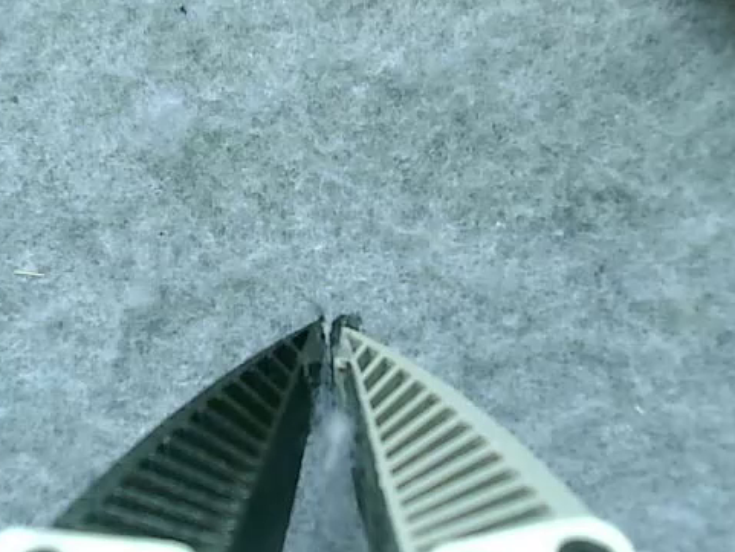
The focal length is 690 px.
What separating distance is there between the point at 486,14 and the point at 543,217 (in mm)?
41

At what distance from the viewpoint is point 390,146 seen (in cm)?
13.6

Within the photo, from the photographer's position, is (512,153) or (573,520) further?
(512,153)

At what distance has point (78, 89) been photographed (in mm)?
146

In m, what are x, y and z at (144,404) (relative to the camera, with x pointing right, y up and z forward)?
(-0.046, -0.027, 0.144)

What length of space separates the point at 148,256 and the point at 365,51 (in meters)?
0.06

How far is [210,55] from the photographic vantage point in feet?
0.47

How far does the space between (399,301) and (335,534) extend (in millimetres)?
46

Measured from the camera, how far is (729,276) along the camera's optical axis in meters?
0.13

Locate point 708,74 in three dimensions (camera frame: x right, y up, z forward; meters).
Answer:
(0.062, 0.037, 0.128)

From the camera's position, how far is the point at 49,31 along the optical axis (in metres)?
0.15

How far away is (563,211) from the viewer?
13.2 centimetres

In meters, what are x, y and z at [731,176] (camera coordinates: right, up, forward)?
(0.066, 0.018, 0.127)

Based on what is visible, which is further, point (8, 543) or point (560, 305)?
point (560, 305)

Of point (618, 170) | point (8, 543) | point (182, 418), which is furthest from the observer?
point (618, 170)

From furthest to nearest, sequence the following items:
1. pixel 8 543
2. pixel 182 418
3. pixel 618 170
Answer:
pixel 618 170 > pixel 182 418 > pixel 8 543

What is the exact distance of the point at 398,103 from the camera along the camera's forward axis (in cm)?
13.6

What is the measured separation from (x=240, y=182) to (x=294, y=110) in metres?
0.02

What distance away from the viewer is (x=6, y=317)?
0.487 ft

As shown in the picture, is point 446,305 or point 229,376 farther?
point 446,305

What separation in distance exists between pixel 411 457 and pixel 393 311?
45mm

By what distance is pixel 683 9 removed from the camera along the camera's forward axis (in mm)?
128
